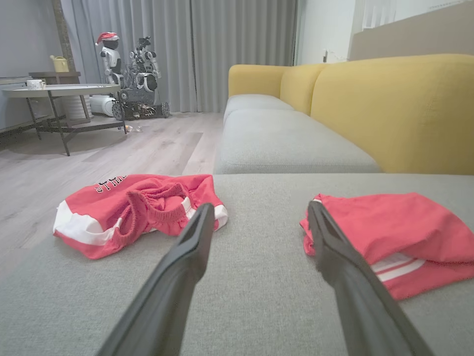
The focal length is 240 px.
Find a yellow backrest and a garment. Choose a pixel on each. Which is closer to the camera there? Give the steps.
Yellow backrest: at (420, 107), depth ~ 70.5 cm
Garment: at (137, 204), depth ~ 32.4 cm
Comparison: 32.4 < 70.5
Answer: garment
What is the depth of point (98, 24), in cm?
309.7
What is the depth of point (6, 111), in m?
1.769
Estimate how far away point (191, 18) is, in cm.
319.2
